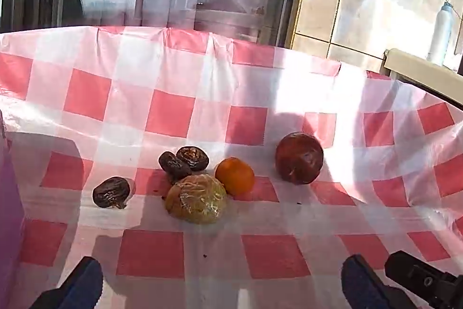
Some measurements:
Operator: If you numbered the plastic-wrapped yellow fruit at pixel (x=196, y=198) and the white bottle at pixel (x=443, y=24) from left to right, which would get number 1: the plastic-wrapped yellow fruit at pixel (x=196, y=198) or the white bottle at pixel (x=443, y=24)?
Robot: The plastic-wrapped yellow fruit
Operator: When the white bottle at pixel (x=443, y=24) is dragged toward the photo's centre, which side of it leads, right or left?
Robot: Left
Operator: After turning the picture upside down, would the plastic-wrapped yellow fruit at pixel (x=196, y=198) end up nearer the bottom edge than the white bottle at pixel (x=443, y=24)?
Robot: No
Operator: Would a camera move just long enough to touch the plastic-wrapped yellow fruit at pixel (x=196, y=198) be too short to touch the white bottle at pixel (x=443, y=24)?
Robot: Yes
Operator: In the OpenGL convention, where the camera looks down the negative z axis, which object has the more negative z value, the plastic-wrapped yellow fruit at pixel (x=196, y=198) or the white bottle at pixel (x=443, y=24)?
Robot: The white bottle
